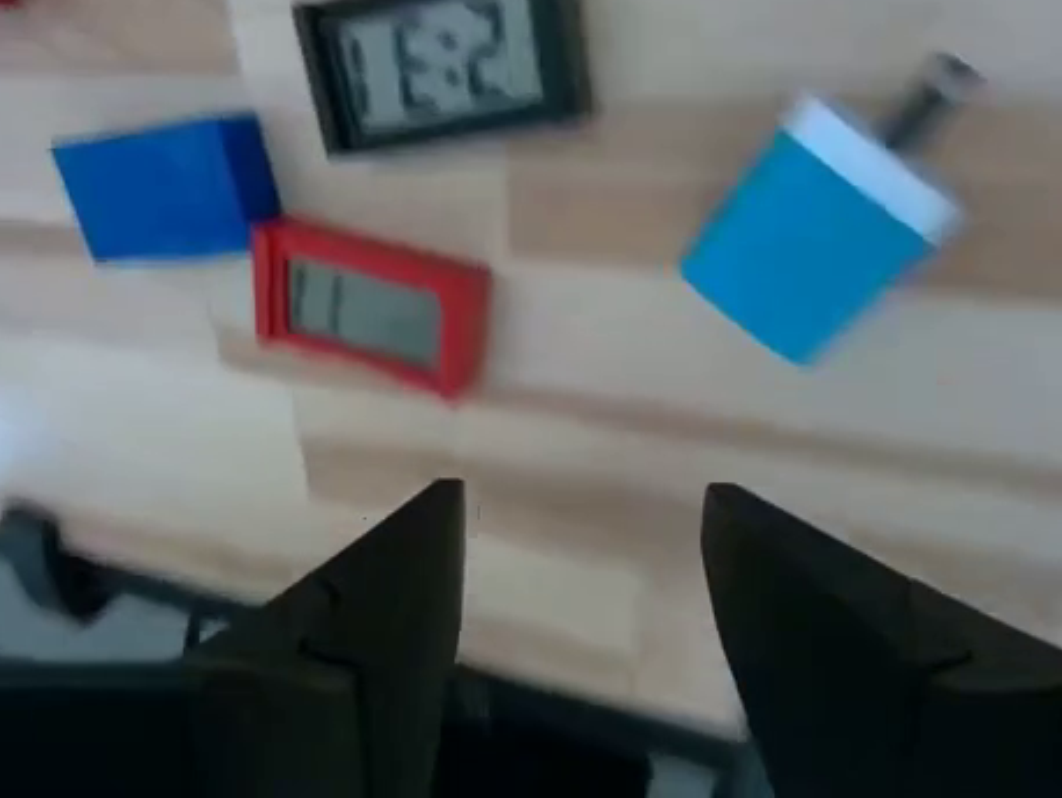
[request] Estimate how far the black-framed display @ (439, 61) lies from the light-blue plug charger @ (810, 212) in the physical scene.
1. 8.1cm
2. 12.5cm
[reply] 1. 8.1cm
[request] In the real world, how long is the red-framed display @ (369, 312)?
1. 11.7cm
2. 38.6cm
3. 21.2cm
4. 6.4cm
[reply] 4. 6.4cm
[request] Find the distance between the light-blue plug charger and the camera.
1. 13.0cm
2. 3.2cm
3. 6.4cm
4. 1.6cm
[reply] 1. 13.0cm
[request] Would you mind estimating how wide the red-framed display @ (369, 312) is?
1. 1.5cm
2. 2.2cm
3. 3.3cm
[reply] 3. 3.3cm
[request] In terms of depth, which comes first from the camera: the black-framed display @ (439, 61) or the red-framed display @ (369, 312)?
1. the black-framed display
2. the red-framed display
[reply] 1. the black-framed display
